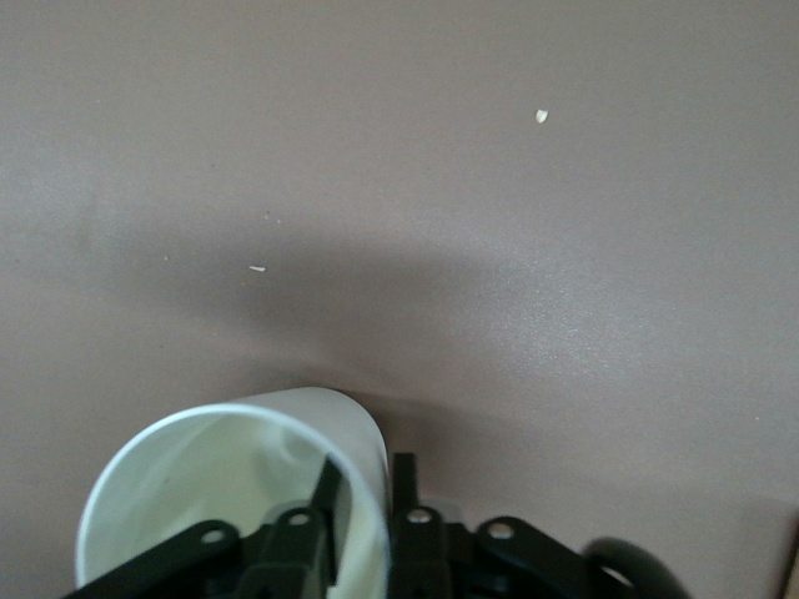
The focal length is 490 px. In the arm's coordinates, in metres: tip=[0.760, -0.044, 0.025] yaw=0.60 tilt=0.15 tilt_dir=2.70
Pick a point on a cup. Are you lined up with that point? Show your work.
Cup: pixel (214, 481)
Where the gripper would land: (379, 453)
Error right in the picture ≈ -0.052 m
Error up in the picture ≈ 0.000 m
Picture right, in the arm's axes = (cos(yaw), sin(yaw)) = (cos(0.60), sin(0.60)) = (0.825, 0.565)
Picture up, in the arm's axes = (-sin(yaw), cos(yaw)) = (-0.565, 0.825)
Move = error right · picture right + error up · picture up = -0.052 · (0.825, 0.565) + 0.000 · (-0.565, 0.825) = (-0.043, -0.029) m
New position = tip + move = (0.760, -0.044) + (-0.043, -0.029) = (0.717, -0.073) m
Length of the move = √((-0.043)² + (-0.029)²) = 0.052 m
Lined up (within 0.02 m)? 0.052 ≥ 0.02, so no
